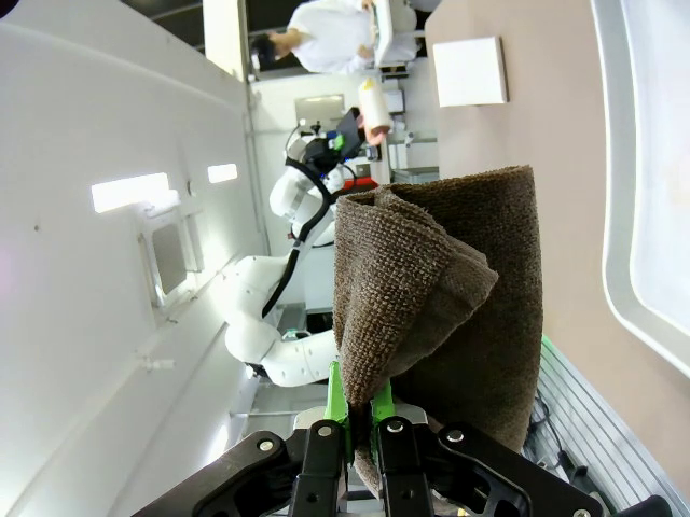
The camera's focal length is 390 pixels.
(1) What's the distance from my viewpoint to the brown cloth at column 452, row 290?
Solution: 10.8 cm
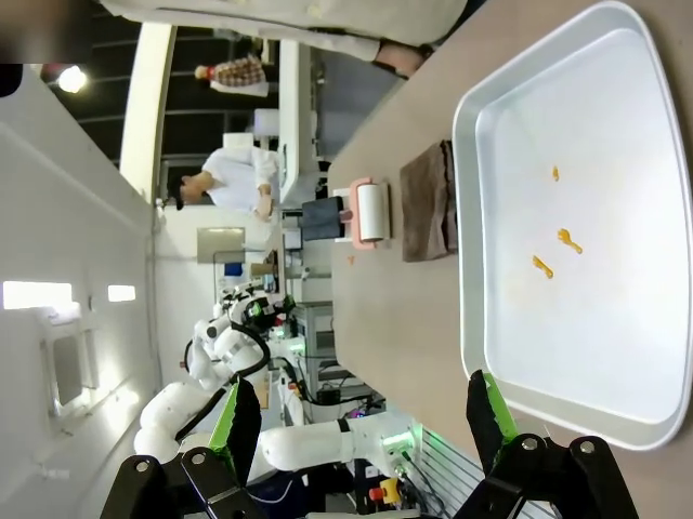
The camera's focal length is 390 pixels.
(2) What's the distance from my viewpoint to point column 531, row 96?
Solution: 35.7 cm
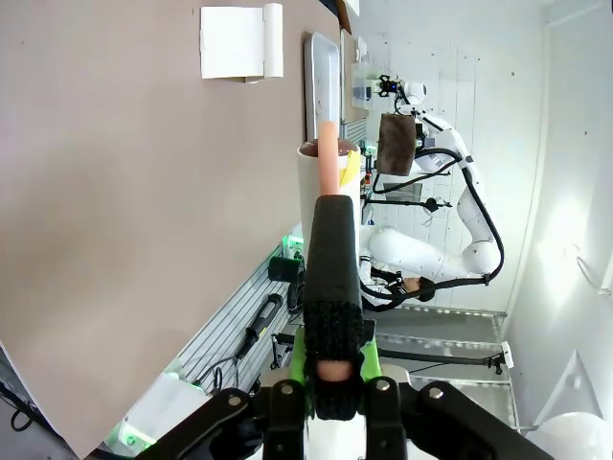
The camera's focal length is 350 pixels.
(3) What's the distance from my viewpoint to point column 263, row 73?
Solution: 43.6 cm
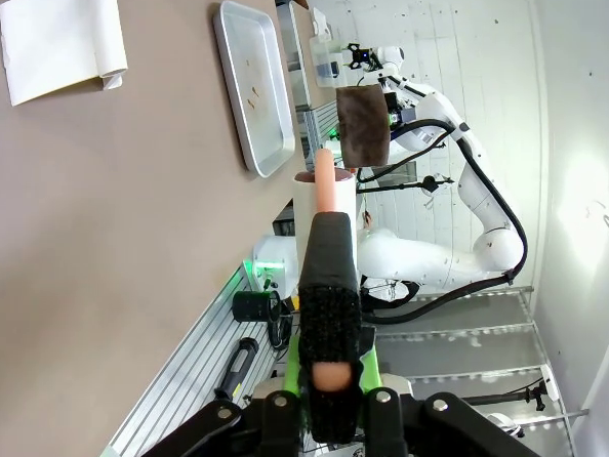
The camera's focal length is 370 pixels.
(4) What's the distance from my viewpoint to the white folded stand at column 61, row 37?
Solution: 24.0 cm
